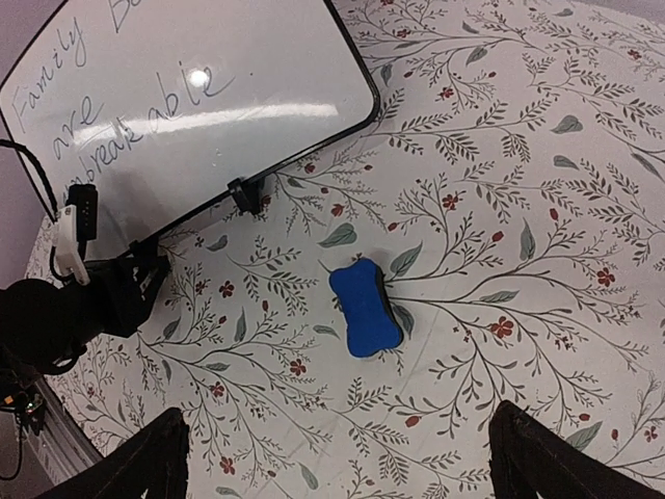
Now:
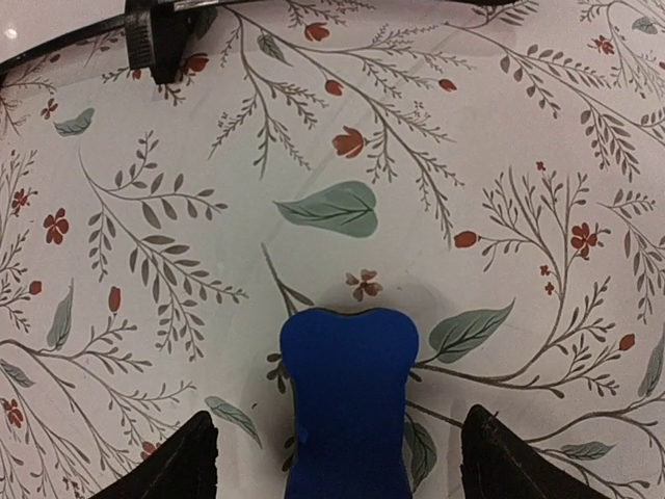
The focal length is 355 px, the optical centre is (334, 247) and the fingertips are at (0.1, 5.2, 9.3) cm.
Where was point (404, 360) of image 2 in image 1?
[373, 274]
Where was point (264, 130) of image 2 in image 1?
[304, 218]
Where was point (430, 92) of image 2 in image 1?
[362, 174]
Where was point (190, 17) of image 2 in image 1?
[255, 182]
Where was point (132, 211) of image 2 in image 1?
[262, 268]
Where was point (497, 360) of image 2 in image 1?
[423, 267]
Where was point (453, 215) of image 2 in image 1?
[384, 219]
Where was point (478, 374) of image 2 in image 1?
[417, 276]
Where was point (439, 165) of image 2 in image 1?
[373, 203]
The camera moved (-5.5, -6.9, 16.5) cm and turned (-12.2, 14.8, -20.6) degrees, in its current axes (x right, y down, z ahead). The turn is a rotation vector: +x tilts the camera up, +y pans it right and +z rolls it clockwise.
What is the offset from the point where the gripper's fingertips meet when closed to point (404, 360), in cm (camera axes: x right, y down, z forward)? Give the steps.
In image 1: (373, 274)
Lens distortion: small
Without the rotation = (373, 274) rotated by (12.2, -14.8, 20.6) degrees = (284, 195)
Disparity in y = 195 − 360 = -165 px
Pixels from centre = 195 − 247 = -52 px
Depth = (focal length × move down − pixels from centre × move ahead) ÷ disparity = (355 × (-6.9) − (-52) × 16.5) ÷ (-165) = (-2449.5 − (-858)) ÷ (-165) = -1591.5 ÷ (-165) = 9.6 cm
Right of the camera ≈ 2.0 cm
Down from the camera ≈ 3.2 cm
Offset = (right, down, depth) − fingertips = (2.0, 3.2, 9.6) − (0.1, 5.2, 9.3) = (1.9, -2.0, 0.3) cm
Between the fingers? maybe
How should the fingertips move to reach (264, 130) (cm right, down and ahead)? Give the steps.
In image 1: (304, 218)
Lens distortion: too large to triangulate
Estimated depth ≈ 12.3 cm
Right of the camera ≈ -2.5 cm
Down from the camera ≈ -4.3 cm
Offset = (right, down, depth) − fingertips = (-2.5, -4.3, 12.3) − (0.1, 5.2, 9.3) = (-2.6, -9.5, 3.0) cm
Between the fingers? no
